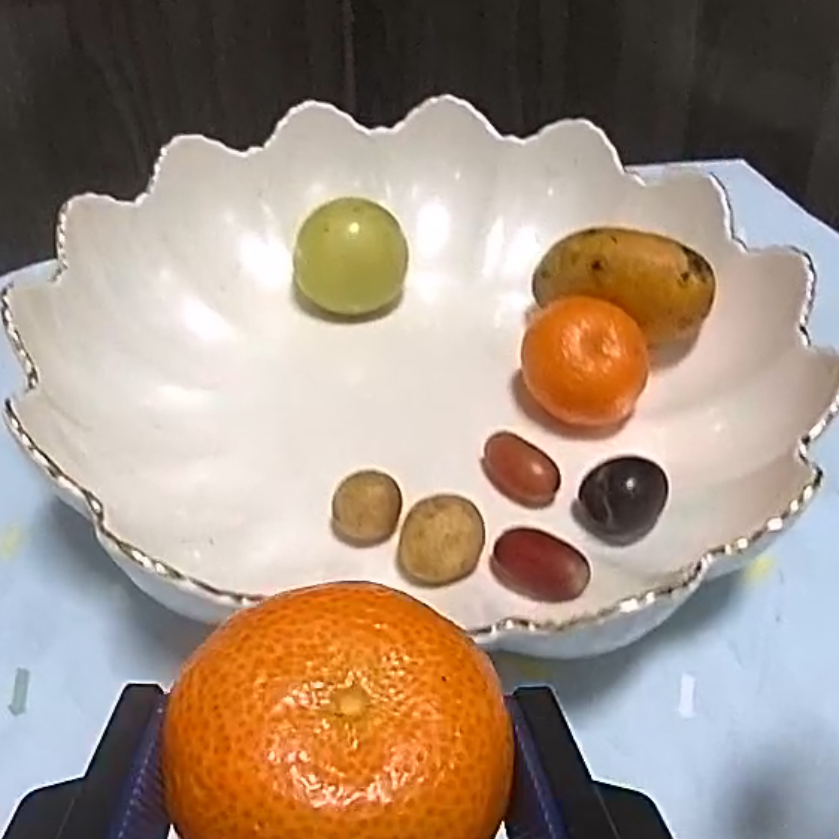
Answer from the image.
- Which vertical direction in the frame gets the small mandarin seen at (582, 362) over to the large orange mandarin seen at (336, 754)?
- down
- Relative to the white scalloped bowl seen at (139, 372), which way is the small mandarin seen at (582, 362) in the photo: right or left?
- right
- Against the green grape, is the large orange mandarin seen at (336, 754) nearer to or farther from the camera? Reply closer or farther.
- closer
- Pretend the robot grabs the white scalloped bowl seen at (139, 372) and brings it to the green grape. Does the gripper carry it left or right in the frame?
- right
